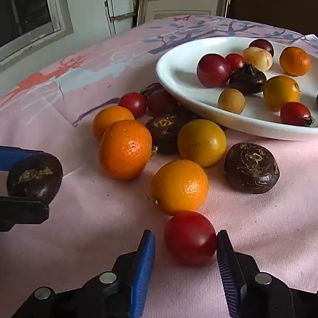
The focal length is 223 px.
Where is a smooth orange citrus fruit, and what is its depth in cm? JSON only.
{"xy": [179, 187], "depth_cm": 13.1}
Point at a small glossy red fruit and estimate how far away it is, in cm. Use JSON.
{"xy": [190, 238], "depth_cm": 11.4}
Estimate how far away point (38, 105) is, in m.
0.269
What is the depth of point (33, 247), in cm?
13.2
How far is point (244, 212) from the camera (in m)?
0.150
